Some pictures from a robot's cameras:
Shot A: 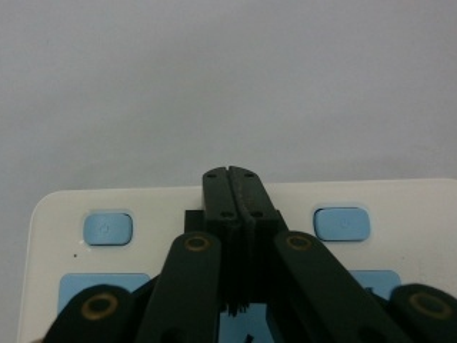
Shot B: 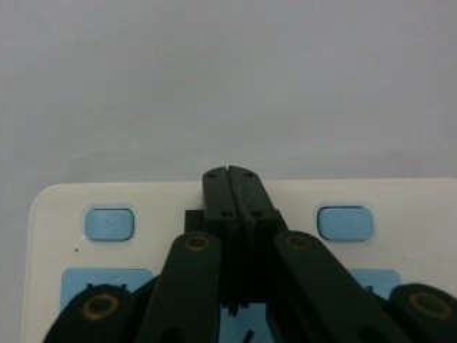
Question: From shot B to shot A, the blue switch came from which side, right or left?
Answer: left

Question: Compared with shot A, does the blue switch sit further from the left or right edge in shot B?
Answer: right

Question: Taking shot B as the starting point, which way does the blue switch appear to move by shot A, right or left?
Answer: right

